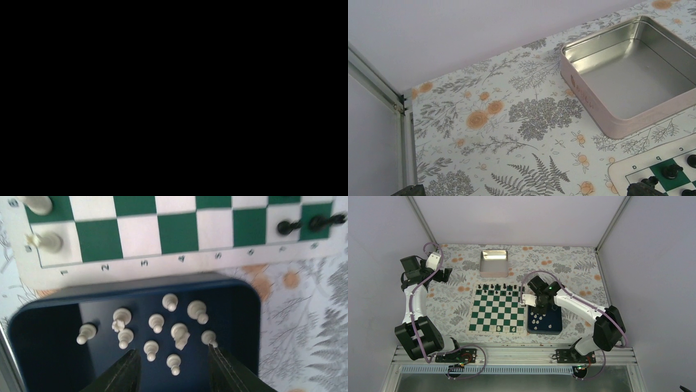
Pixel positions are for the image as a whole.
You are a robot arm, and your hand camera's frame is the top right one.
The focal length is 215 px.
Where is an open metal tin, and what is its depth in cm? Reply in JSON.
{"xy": [607, 114], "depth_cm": 30.5}
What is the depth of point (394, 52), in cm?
42.1
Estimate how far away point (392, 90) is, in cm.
47.8
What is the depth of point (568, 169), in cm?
32.1
